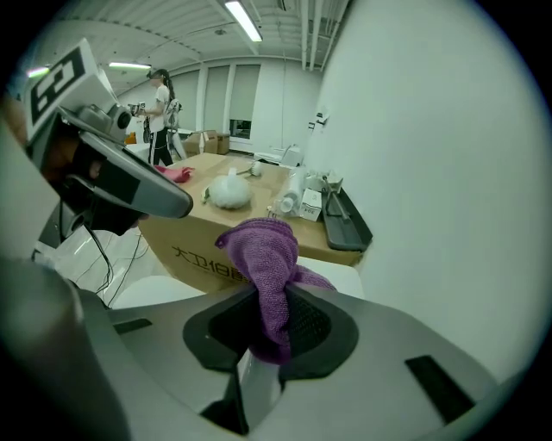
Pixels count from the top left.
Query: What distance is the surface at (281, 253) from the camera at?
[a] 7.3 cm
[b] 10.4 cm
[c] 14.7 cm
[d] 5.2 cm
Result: b
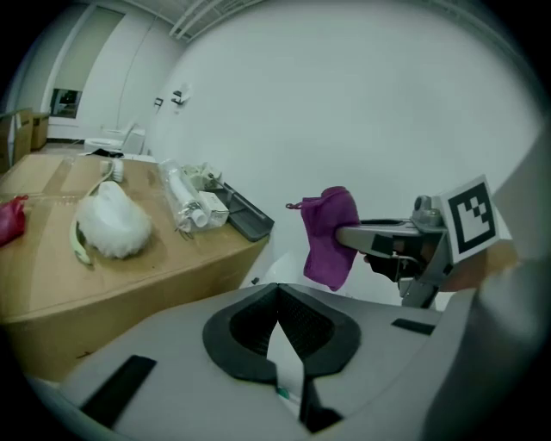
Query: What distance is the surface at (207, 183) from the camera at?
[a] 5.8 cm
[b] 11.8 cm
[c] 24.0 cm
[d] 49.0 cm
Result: d
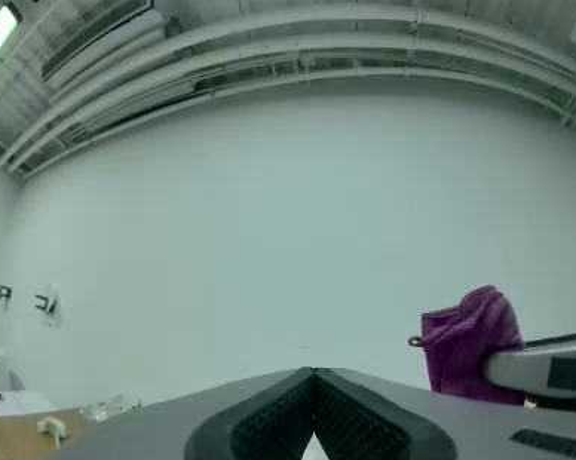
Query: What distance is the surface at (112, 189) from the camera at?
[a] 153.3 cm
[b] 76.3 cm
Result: a
